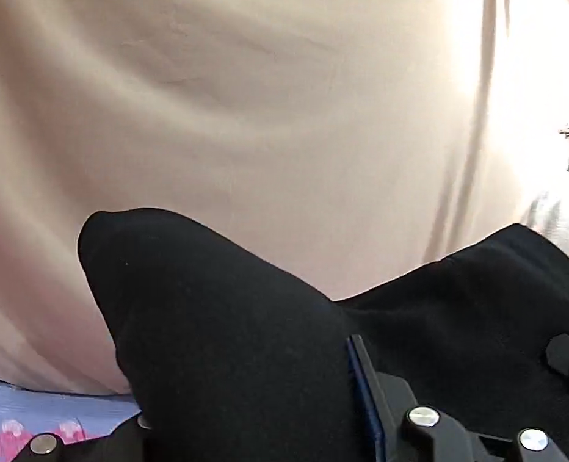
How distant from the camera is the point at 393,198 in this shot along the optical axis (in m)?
0.554

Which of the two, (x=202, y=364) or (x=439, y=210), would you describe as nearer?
(x=202, y=364)

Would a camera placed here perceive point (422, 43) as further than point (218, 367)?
Yes

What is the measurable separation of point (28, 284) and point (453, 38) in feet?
2.320

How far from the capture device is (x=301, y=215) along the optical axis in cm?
51.0

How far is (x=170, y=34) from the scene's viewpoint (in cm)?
35.6

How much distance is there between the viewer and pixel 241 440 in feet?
0.219

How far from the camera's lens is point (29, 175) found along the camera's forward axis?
14.32 inches

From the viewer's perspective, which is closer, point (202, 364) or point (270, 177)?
point (202, 364)

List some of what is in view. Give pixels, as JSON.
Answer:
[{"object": "black pants", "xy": [241, 377]}]

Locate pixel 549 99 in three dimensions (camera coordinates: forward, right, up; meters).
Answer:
(0.599, 0.550, 0.282)

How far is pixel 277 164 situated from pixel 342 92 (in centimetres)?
12.6

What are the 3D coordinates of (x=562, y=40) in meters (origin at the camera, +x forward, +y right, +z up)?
(0.545, 0.581, 0.412)

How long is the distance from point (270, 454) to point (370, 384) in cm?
3.1

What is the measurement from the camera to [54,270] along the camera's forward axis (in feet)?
1.358

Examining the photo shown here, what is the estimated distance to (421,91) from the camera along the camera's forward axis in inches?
19.33

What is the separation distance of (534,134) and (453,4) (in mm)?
340

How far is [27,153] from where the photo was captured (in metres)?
0.354
